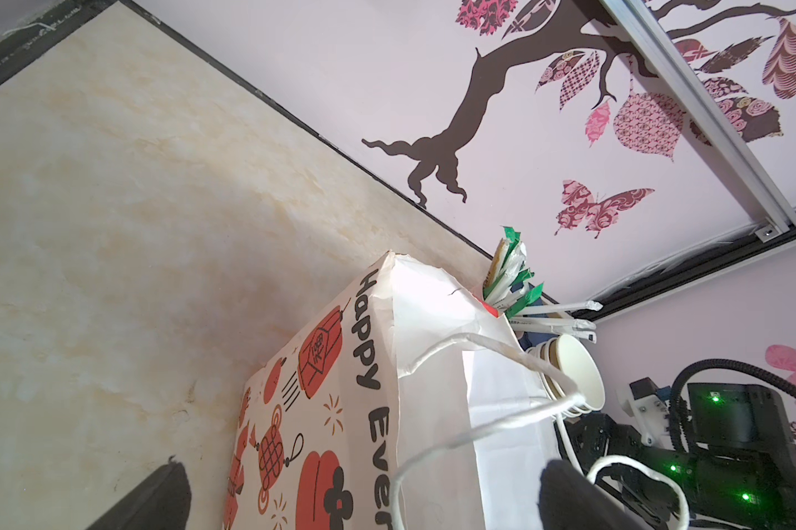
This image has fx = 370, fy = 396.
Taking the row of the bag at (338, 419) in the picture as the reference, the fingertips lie below it.
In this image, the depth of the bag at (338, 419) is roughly 207 millimetres.
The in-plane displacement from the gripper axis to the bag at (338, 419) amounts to 11 millimetres to the left and 73 millimetres down.
